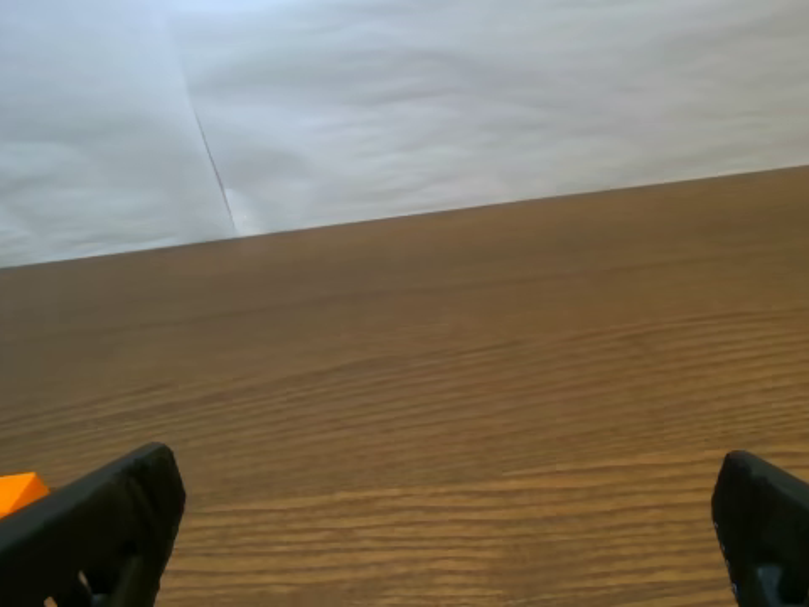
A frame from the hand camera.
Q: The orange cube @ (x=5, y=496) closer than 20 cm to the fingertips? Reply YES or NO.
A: NO
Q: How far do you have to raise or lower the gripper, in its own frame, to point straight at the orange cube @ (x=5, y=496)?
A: down 16.4 cm
